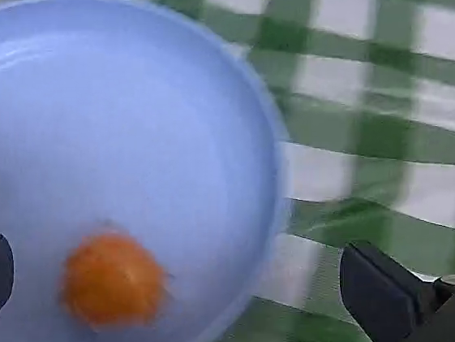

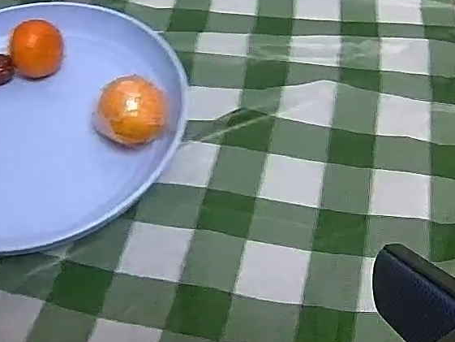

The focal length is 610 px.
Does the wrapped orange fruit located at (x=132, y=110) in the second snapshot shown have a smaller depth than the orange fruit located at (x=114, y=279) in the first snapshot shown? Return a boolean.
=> False
